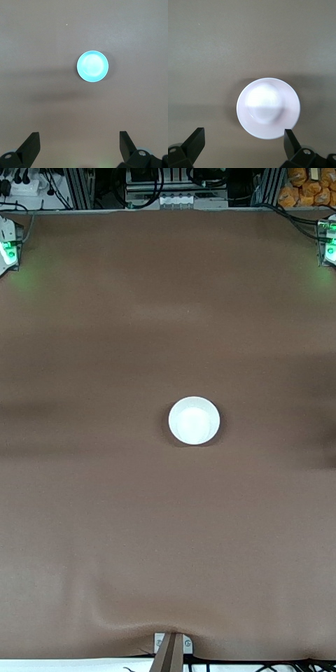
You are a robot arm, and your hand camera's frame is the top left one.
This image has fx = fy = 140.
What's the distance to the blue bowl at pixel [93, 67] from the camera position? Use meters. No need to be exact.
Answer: roughly 0.56 m
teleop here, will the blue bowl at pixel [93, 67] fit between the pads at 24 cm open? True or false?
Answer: true
